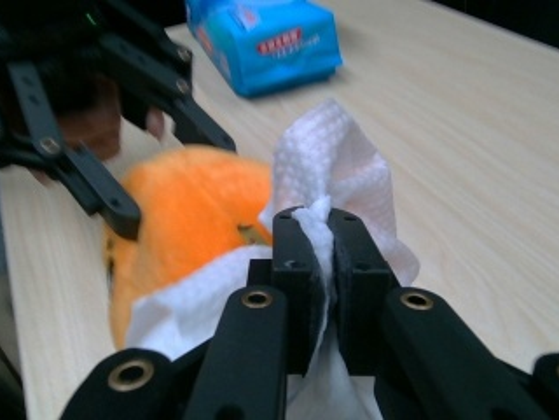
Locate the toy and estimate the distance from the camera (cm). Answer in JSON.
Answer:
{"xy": [186, 205], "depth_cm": 12.9}

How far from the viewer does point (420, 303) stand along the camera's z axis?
0.070 meters

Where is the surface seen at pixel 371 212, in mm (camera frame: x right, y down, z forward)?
(35, 1, 144)

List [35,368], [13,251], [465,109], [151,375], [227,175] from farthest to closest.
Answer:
[465,109] > [13,251] > [35,368] > [227,175] > [151,375]

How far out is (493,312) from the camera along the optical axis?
0.222m

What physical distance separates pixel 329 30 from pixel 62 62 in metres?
0.273

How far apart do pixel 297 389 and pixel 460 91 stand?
1.295ft

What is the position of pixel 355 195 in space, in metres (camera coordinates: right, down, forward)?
(0.027, -0.005, 0.138)

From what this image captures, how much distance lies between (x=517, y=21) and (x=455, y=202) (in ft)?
4.850

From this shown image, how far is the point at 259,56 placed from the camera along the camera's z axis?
359 mm

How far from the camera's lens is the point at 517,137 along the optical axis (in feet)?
1.104

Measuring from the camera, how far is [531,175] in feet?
0.990

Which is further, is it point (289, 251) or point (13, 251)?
point (13, 251)

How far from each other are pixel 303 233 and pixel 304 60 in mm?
325

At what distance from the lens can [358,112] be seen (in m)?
0.367

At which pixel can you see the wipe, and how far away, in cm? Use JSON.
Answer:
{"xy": [334, 149], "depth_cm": 12.7}

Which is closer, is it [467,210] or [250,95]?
[467,210]

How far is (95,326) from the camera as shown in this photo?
8.58 inches

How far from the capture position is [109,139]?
21.7 centimetres
